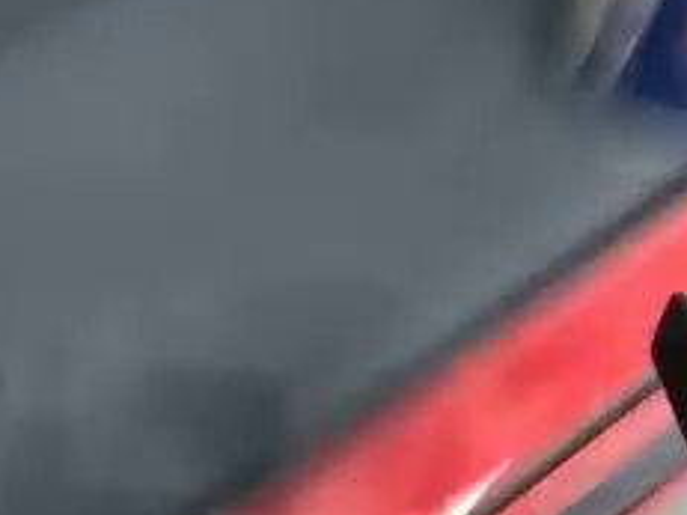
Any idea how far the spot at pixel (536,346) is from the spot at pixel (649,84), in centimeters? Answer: 7.7 cm.
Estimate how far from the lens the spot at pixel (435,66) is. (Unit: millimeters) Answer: 270 mm.
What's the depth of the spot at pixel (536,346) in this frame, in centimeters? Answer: 23.2 cm.
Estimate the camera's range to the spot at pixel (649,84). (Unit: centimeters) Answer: 26.3 cm.
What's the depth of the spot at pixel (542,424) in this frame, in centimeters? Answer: 24.6 cm.
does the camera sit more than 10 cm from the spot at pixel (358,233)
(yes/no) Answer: Yes.
